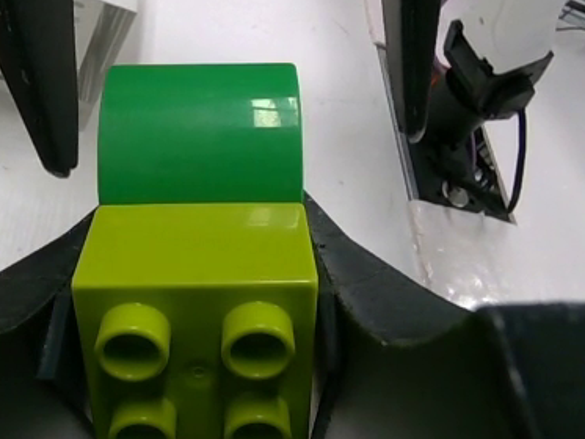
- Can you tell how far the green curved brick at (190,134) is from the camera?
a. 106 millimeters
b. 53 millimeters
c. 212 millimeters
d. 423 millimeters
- a.
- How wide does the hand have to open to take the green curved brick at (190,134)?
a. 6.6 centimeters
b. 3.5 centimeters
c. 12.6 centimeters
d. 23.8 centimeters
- b.
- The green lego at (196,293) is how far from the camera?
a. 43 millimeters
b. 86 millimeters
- b.
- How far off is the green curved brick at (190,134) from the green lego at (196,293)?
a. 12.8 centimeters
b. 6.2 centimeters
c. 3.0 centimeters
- c.
